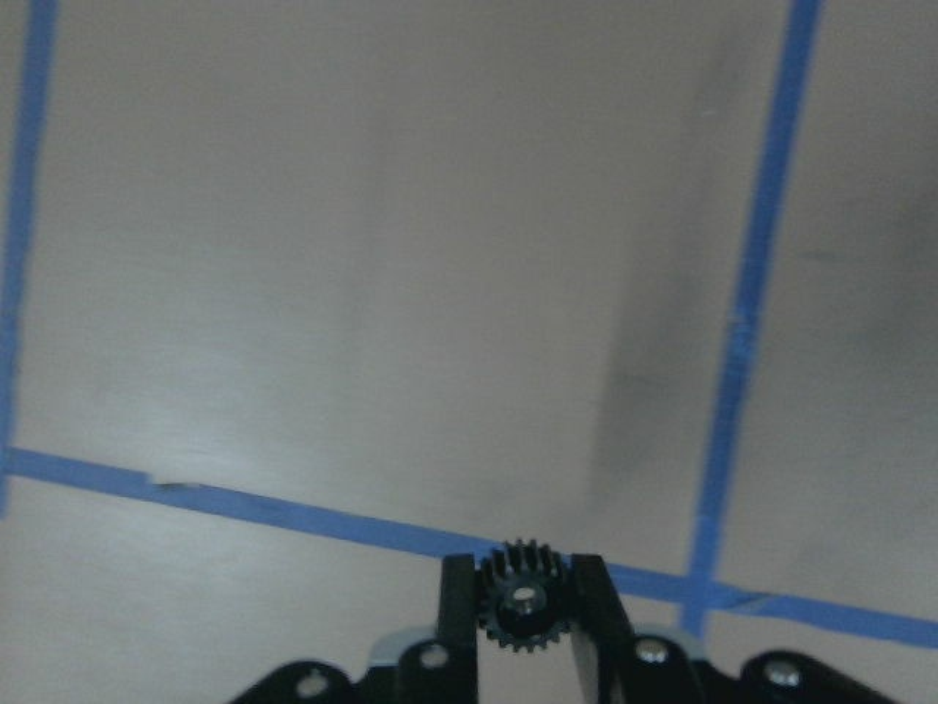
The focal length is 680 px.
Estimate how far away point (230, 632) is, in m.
0.24
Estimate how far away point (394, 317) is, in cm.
22.5
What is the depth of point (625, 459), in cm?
22.6
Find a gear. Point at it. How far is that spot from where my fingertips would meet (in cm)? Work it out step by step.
Where the fingertips would meet: at (522, 597), depth ≈ 16.0 cm
Gear: at (522, 607), depth ≈ 14.0 cm
Ahead = object depth - fingertip depth = 14.0 - 16.0 = -2.0 cm
Right of the fingertips ≈ -0.1 cm
Down from the fingertips ≈ -0.5 cm
Straight-line distance = √(ahead² + right² + down²) = √((-2.0)² + (-0.1)² + (-0.5)²) = 2.1 cm
